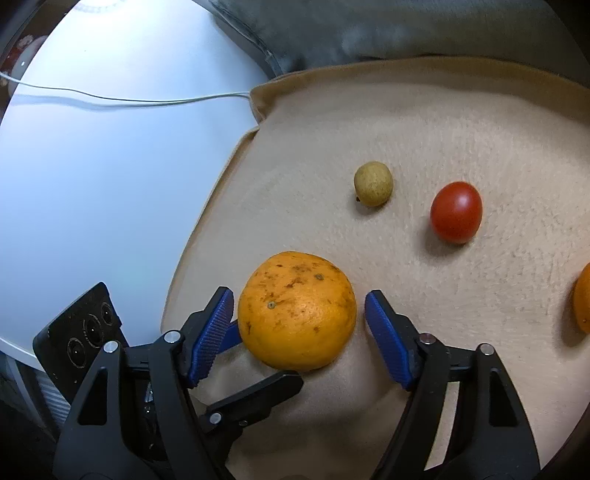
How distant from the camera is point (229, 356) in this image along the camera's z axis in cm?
18.5

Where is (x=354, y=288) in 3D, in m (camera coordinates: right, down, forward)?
(0.037, 0.035, 0.139)

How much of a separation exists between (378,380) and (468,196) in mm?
111

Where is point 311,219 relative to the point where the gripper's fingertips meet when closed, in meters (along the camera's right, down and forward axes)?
(0.011, -0.047, 0.051)

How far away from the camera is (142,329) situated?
287 mm

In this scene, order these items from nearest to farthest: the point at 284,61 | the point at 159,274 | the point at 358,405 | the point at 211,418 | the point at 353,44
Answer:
the point at 211,418
the point at 358,405
the point at 353,44
the point at 284,61
the point at 159,274

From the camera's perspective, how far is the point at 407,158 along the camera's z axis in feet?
0.459

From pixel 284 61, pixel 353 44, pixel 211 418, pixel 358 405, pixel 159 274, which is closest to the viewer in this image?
pixel 211 418

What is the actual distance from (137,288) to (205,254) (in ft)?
0.427

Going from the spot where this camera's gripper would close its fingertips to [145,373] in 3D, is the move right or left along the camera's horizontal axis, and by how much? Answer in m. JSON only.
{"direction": "left", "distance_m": 0.054}

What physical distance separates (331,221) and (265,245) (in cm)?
6.8

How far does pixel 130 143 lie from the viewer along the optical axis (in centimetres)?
20.5

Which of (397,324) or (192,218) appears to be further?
(192,218)

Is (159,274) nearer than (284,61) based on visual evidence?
No

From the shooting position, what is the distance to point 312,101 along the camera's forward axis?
0.766 feet

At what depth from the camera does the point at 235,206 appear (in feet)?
0.855

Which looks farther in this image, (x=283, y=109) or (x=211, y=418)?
(x=283, y=109)

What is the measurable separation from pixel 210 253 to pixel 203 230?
0.045 metres

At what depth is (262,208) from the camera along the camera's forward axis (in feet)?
0.740

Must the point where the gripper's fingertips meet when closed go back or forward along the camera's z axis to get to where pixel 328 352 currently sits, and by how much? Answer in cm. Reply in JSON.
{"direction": "back", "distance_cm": 2.4}

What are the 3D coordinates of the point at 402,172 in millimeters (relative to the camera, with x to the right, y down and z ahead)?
(72, -41, 140)

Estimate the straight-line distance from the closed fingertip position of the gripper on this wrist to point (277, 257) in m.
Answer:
0.026

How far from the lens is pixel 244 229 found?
0.766 ft

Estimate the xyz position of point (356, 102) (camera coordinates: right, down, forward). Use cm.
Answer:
(5.7, -12.7, 18.8)

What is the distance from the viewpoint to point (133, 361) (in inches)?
2.20

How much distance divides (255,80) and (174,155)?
0.157 meters

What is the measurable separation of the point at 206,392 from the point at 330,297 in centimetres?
19.7
